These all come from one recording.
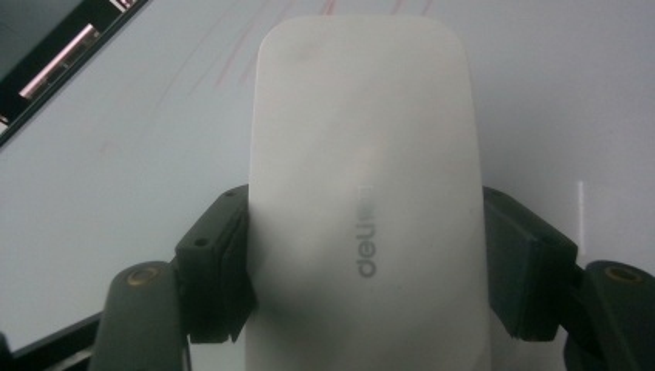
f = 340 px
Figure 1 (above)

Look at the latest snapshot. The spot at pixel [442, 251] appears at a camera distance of 8.4 centimeters.
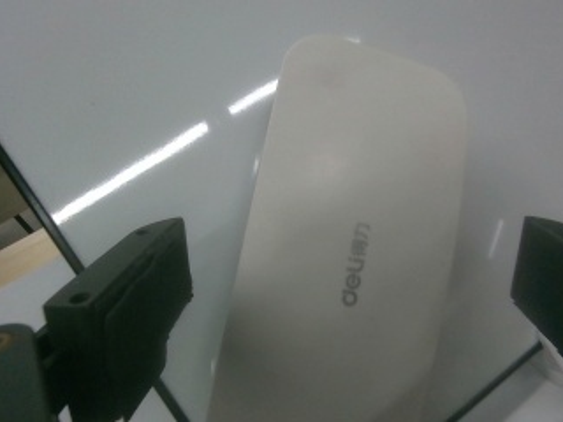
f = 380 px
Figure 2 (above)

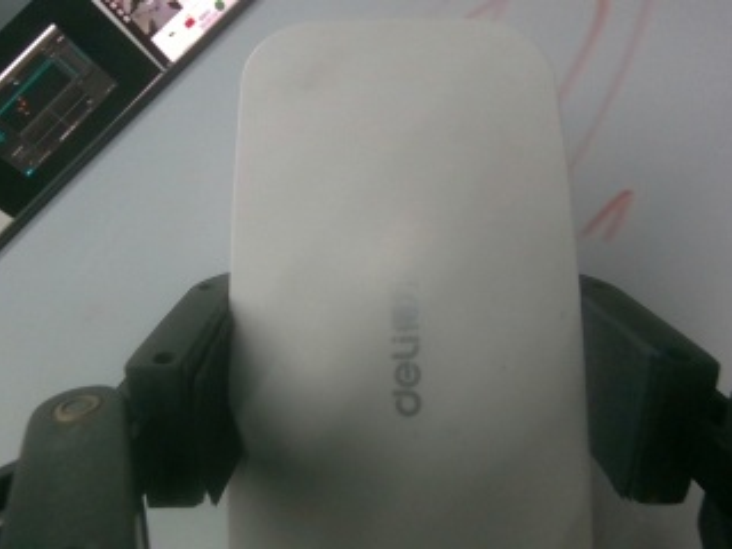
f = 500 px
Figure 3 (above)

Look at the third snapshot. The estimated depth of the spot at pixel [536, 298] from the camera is 8.8 centimeters.
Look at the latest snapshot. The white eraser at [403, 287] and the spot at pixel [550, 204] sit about 3.0 centimeters from each other.
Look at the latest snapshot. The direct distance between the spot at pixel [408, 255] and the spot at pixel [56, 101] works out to 165.3 centimeters.
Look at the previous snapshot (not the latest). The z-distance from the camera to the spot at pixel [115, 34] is 12.6 centimeters.
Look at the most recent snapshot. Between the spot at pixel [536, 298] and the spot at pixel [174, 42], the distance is 165.4 centimeters.
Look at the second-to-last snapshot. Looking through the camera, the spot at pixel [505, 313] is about 14.0 centimeters away.
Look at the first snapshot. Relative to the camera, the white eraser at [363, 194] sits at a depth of 8.6 centimeters.
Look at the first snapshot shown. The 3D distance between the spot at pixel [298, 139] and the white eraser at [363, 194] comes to 2.2 centimeters.
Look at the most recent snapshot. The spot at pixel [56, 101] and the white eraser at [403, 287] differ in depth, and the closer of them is the white eraser at [403, 287].
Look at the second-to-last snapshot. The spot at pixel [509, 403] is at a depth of 15.5 centimeters.
